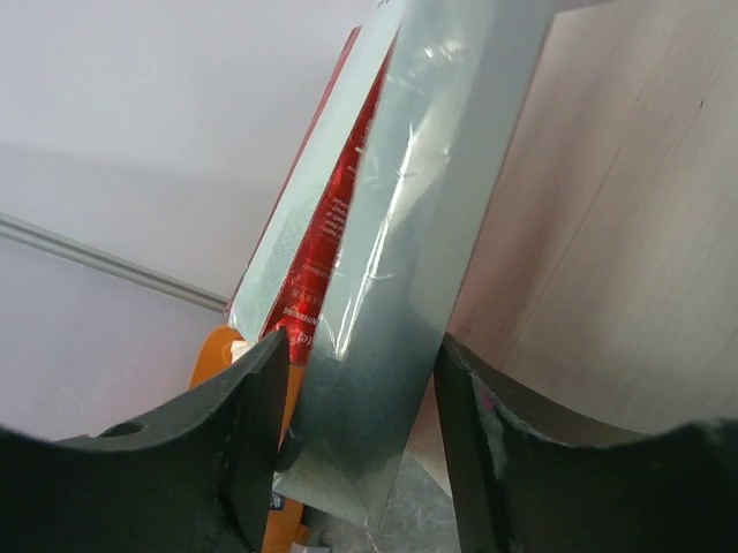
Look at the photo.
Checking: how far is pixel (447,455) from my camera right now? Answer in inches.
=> 4.6 inches
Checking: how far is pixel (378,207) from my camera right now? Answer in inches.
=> 4.7 inches
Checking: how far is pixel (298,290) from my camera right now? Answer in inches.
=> 7.3 inches
